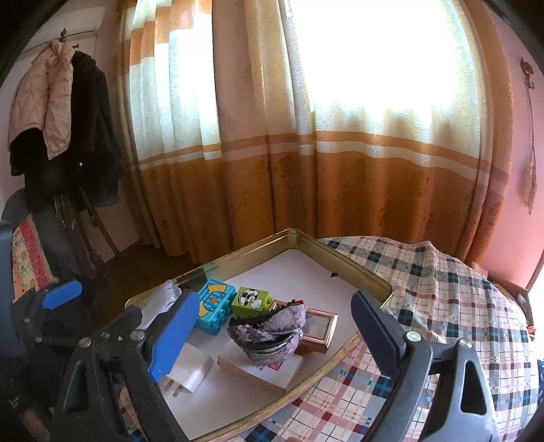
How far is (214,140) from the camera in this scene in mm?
757

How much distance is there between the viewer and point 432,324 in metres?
0.203

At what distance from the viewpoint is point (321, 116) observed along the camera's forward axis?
51.8cm

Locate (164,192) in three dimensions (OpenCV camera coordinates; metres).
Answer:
(-0.666, -0.253, 1.125)

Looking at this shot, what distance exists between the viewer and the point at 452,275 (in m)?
0.255

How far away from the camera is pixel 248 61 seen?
1.640ft

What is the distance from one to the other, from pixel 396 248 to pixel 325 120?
0.398 metres

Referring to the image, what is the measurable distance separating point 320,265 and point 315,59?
1.917ft

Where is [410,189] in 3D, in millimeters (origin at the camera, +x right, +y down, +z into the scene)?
(390, -128, 498)

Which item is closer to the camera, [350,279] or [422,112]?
[350,279]

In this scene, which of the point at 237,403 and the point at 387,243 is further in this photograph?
the point at 387,243

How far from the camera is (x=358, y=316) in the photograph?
0.290ft

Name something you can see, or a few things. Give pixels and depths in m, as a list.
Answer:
- green brick (253, 298): 0.240 m
- flat box (272, 372): 0.162 m
- blue brick (213, 306): 0.230 m
- purse (268, 336): 0.159 m

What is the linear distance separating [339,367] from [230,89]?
733 millimetres

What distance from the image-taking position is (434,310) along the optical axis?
0.221 metres

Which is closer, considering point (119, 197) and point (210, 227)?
point (210, 227)

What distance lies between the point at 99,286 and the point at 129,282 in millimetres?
281

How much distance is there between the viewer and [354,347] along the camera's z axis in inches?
8.07
